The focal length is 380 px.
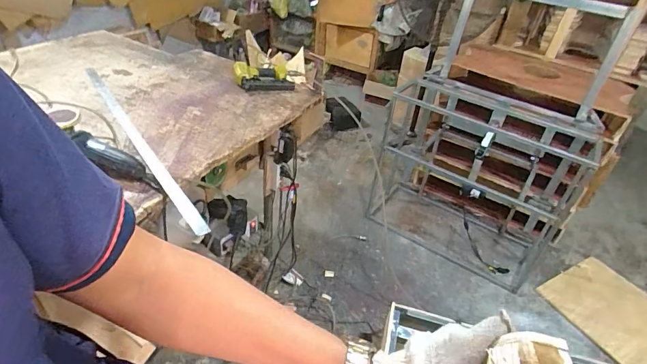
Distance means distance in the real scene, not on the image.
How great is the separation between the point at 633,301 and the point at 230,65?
6.001 feet

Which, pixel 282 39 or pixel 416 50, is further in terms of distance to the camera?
pixel 282 39

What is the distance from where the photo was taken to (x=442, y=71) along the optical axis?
1.679 meters

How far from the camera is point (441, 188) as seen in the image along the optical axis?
1962mm

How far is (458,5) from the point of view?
1876 mm

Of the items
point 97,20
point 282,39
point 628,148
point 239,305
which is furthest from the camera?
point 282,39

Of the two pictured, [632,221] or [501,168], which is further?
[632,221]

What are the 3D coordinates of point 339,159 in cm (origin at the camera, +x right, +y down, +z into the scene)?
(9.5, -13.1, 225.3)

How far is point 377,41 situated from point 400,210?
1173 millimetres

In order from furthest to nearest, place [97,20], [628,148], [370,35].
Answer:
1. [370,35]
2. [97,20]
3. [628,148]

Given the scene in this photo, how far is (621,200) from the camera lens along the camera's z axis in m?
1.963

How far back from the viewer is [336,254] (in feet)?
5.674

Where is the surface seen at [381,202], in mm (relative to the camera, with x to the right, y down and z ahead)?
(295, 103, 1951)

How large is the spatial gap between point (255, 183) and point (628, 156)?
6.102ft

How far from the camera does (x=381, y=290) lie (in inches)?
61.31

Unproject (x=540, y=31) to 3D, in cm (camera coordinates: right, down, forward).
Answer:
(107.8, -74.7, 189.4)

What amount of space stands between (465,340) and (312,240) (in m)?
1.458

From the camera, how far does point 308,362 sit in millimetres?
346

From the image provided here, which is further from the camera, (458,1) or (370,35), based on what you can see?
(370,35)

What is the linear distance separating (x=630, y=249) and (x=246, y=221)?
173.6 centimetres

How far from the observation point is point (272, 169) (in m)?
1.357

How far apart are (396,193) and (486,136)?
0.545 metres

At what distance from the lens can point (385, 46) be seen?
2459 mm
